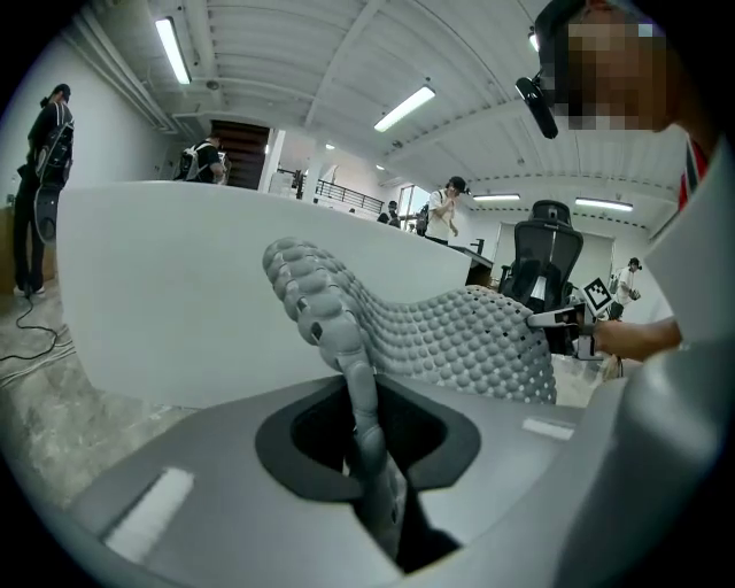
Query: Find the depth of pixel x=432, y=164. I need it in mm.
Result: I'd estimate 3400 mm.
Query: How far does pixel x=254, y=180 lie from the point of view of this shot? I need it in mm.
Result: That's 3539 mm.
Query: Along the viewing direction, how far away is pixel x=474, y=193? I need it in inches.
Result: It's 151 in away.
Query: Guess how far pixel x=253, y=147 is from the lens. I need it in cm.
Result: Roughly 278 cm from the viewpoint.
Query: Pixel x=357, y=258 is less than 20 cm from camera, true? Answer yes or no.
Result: no
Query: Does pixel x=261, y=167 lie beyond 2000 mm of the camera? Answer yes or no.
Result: yes
